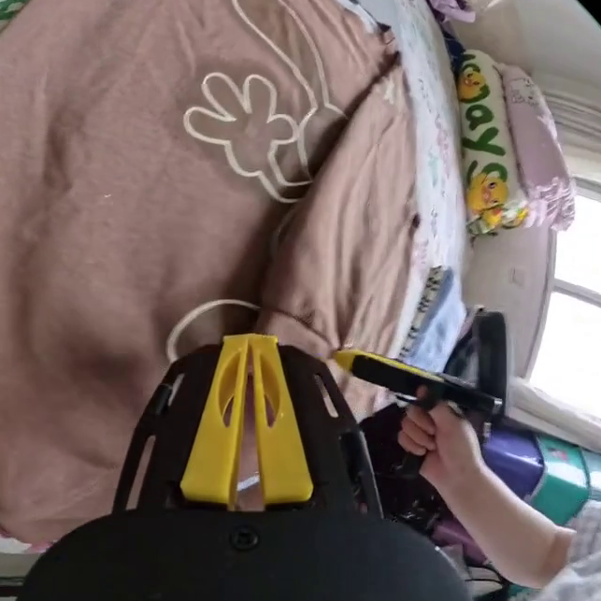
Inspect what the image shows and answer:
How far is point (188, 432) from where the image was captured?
0.07 metres

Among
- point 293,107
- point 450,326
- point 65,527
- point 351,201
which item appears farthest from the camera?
point 450,326

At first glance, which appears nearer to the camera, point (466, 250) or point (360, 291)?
point (360, 291)

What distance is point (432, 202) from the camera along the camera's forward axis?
1.997 feet

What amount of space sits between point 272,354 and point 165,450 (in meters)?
0.06

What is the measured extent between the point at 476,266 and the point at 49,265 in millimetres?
1801

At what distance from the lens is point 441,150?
2.190 feet

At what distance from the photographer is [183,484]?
0.05 m

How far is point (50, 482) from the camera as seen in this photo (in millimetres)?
82

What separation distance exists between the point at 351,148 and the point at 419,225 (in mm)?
276

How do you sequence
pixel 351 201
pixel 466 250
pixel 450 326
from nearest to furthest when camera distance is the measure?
1. pixel 351 201
2. pixel 450 326
3. pixel 466 250

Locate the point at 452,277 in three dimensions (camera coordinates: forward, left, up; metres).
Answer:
(0.668, -0.418, 0.071)

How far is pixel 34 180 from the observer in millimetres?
79

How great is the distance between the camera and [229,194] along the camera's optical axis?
175 millimetres

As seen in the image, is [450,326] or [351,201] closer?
[351,201]

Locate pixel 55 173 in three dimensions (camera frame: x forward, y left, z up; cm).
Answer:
(8.6, 11.8, 7.1)

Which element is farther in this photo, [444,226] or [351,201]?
[444,226]

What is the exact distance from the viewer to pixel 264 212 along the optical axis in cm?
20.3

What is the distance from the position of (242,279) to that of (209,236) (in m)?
0.04

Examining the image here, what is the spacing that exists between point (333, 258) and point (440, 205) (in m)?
0.59

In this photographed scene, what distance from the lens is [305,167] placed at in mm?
230

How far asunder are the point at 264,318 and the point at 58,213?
159mm

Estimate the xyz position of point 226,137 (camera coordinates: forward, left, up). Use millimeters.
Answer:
(165, 47, 118)
